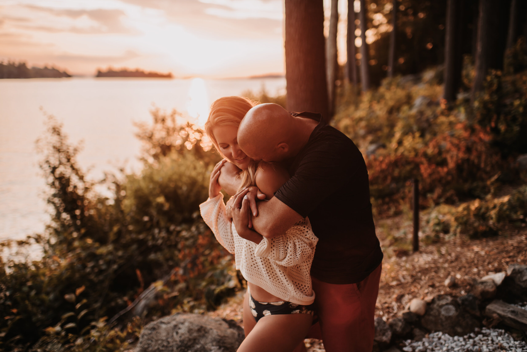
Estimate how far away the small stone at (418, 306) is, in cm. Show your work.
Opposite edges: (418, 298), (418, 314)
True size ~ 15.7 cm
Size in pixels = 314 - 298 = 16 px
Focal length ~ 310 px
Depth = focal length * true size / size in pixels = 310 * 15.7 / 16 = 304.2 cm
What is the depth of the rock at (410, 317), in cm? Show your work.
Opposite edges: (402, 312), (417, 320)
True size ~ 16.2 cm
Size in pixels = sqrt((417 - 402)**2 + (320 - 312)**2) = 17 px
Depth = focal length * true size / size in pixels = 310 * 16.2 / 17 = 295.4 cm
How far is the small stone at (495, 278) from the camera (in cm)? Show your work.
Opposite edges: (481, 279), (505, 275)
True size ~ 23.3 cm
Size in pixels = sqrt((505 - 481)**2 + (279 - 275)**2) = 24 px
Depth = focal length * true size / size in pixels = 310 * 23.3 / 24 = 301.0 cm
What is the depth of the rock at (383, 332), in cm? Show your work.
Opposite edges: (382, 317), (381, 346)
True size ~ 25.5 cm
Size in pixels = sqrt((382 - 381)**2 + (346 - 317)**2) = 29 px
Depth = focal length * true size / size in pixels = 310 * 25.5 / 29 = 272.6 cm
